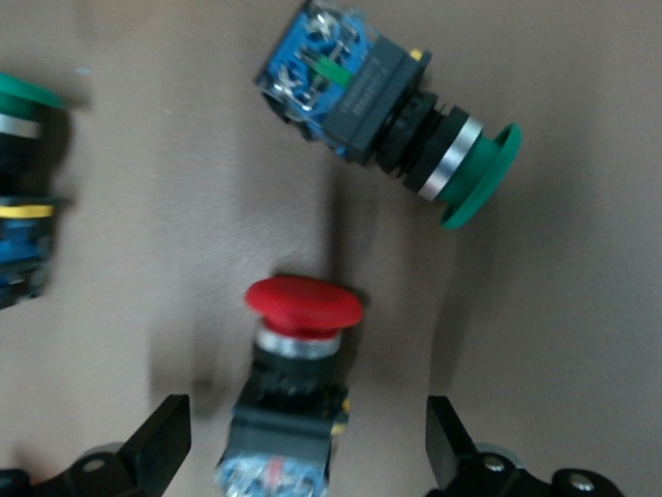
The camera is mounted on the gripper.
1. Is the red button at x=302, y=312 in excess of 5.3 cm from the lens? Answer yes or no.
yes
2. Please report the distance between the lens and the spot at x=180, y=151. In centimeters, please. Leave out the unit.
14.9
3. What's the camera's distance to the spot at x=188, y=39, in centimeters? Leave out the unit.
14.6
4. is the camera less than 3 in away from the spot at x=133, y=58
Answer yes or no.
no
